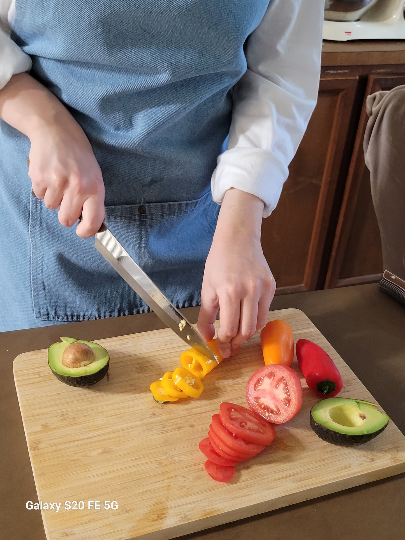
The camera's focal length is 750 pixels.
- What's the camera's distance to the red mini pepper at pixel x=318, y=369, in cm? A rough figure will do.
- 94 cm.
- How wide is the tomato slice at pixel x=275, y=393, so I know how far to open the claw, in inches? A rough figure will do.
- 3 in.
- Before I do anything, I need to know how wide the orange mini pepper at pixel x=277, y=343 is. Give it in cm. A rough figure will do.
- 4 cm.
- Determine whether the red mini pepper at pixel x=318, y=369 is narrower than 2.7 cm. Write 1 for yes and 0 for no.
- 0
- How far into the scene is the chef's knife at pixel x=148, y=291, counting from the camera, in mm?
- 917 mm.
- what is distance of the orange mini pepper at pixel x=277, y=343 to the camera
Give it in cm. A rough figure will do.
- 98 cm.
